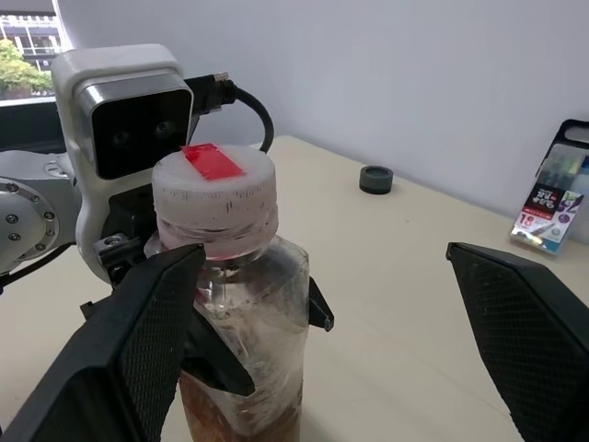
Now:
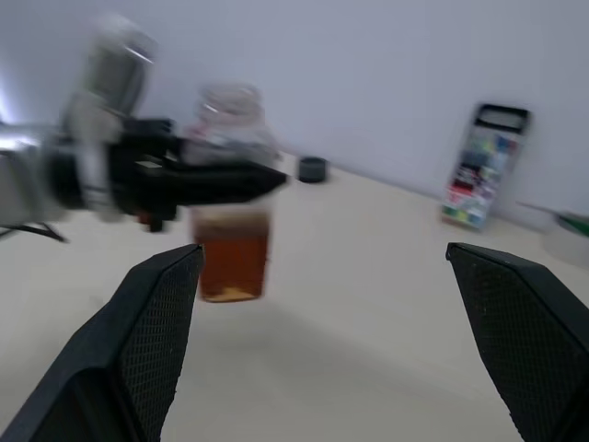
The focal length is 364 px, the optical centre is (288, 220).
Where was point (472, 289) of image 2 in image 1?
on the gripper
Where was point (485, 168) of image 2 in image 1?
[566, 191]
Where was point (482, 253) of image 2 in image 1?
on the gripper
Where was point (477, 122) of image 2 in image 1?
[562, 141]
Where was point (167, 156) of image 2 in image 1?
moved
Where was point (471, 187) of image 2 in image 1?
[548, 210]
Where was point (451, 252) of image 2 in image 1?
on the gripper
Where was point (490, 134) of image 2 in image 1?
[575, 154]
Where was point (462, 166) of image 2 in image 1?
[540, 187]
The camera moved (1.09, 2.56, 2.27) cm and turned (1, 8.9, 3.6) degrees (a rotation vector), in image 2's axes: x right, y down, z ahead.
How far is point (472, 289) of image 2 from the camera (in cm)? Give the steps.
In image 1: it moves with the camera, so can't triangulate
Depth by eye: about 9.0 cm
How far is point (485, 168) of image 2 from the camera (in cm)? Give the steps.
In image 1: (566, 191)
Lens distortion: small
Corrected for the turn = (566, 191) rotated by (-1, -8.9, -3.6) degrees = (483, 186)
Disparity in y = 186 - 168 = 18 px
Pixels from centre = 186 - 220 = -34 px
Depth = (focal length * move down - pixels from centre * move ahead) / disparity = (364 * 2.56 - (-34) * 2.27) / 18 = (931.84 - (-77.18)) / 18 = 1009.02 / 18 = 56.1 cm
